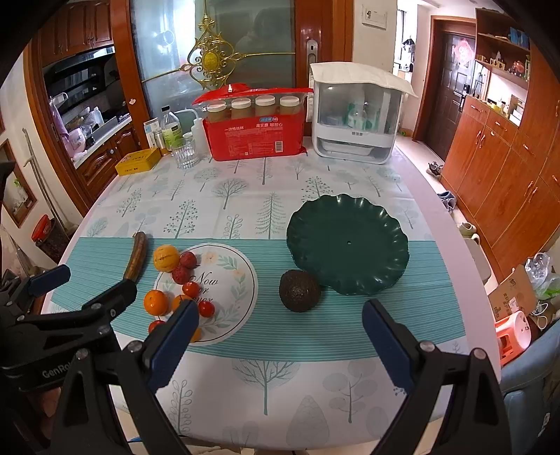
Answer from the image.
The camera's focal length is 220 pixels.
Find the real distance, not the image one, between point column 410, row 365 and point column 360, row 240.
About 35.7 cm.
What distance separates point column 151, row 278 from the camera?
About 35.9 cm.
Work out how far point column 188, row 229 is from point column 383, row 285.
About 40.6 cm.
From the camera's viewpoint, is point column 133, row 299 closer in than point column 374, row 388? (yes/no)
Yes.
